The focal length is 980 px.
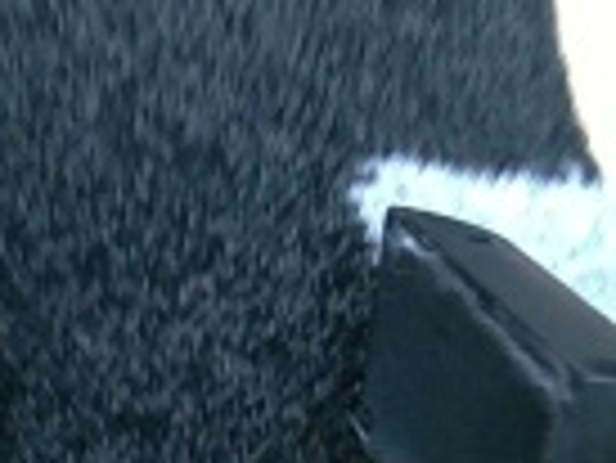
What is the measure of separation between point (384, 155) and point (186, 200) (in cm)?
2.6

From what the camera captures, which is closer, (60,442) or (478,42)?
(60,442)

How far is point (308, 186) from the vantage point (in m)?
0.11

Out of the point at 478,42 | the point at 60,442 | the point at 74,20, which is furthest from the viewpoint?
the point at 478,42

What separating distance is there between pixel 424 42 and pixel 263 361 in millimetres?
55

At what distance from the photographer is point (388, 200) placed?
11.7cm

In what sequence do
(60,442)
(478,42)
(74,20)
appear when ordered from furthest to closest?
(478,42) > (74,20) > (60,442)

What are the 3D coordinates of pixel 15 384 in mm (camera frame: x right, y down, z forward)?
(-29, 15, 93)

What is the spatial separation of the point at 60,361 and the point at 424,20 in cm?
7.2

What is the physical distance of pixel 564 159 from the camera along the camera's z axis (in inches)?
5.15

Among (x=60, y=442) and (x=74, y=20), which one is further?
(x=74, y=20)

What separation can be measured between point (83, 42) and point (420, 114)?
4.2 centimetres

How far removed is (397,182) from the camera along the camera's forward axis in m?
0.12

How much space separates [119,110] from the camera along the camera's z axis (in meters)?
0.11

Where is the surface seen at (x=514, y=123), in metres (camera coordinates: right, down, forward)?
(0.025, -0.013, 0.132)

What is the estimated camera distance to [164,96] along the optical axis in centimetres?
11.6

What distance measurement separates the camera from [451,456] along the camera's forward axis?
3.45 inches

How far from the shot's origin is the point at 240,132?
0.12m

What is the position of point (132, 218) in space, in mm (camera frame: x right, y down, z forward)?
(-19, -2, 105)

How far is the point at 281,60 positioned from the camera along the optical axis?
124 millimetres

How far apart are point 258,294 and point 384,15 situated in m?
0.05
